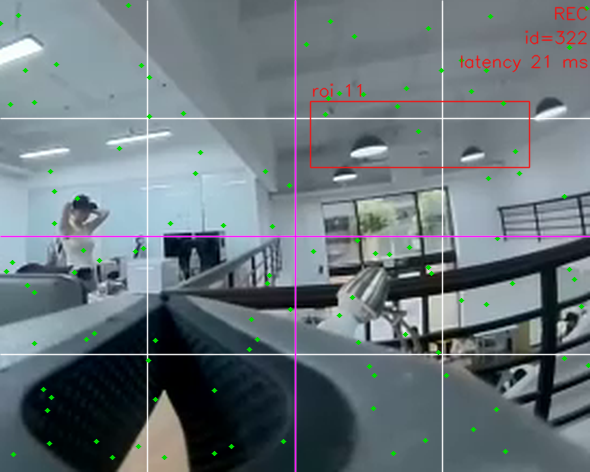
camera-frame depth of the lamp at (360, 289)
About 0.46 meters.
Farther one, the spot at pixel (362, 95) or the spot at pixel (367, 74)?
I think the spot at pixel (362, 95).
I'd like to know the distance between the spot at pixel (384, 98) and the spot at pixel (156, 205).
The distance is about 4.75 meters.
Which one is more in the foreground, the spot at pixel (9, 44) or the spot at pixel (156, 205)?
The spot at pixel (9, 44), it seems.
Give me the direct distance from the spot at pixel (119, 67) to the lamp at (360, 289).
About 4.71 meters apart.
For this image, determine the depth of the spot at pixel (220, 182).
I'd estimate 5.78 meters.
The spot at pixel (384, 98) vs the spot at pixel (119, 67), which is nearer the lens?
The spot at pixel (119, 67) is nearer the lens.
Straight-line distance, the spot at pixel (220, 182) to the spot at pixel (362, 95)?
Approximately 3.12 meters.
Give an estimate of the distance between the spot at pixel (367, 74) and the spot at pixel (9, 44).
Looks like 5.17 meters.
